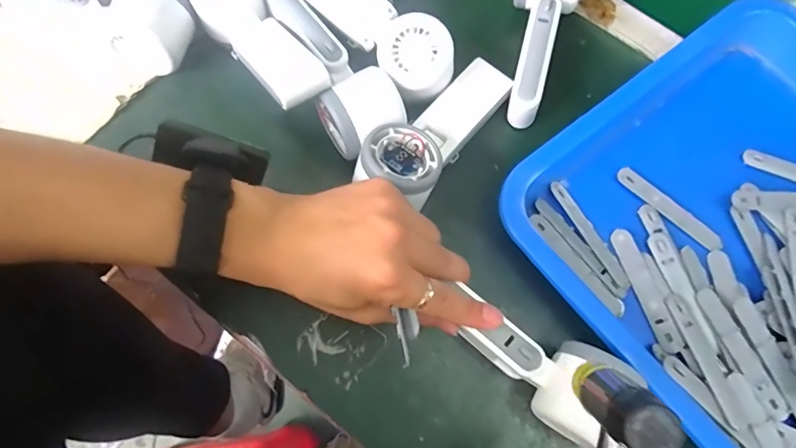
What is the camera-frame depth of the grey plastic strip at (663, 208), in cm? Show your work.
Opposite edges: (618, 170), (721, 248)
Real span across the view ~ 10.2 cm
Span in the image = sqrt((721 - 618)**2 + (248 - 170)**2) = 129 px
Focal length ~ 470 px
Depth = focal length * real span / span in the image = 470 * 10.2 / 129 = 37.2 cm
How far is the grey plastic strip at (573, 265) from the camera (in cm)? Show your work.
Opposite edges: (531, 216), (623, 314)
Real span across the view ~ 10.1 cm
Span in the image = sqrt((623 - 531)**2 + (314 - 216)**2) = 134 px
Depth = focal length * real span / span in the image = 470 * 10.1 / 134 = 35.4 cm
